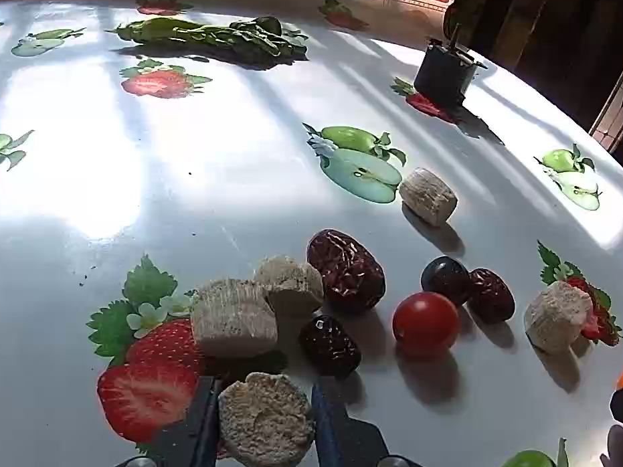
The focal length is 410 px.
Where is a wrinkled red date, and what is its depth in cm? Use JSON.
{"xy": [352, 278], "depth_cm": 16.9}
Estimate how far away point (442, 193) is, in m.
0.222
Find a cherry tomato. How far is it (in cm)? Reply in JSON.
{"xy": [423, 320], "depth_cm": 16.1}
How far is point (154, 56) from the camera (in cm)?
33.4
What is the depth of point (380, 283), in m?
0.172
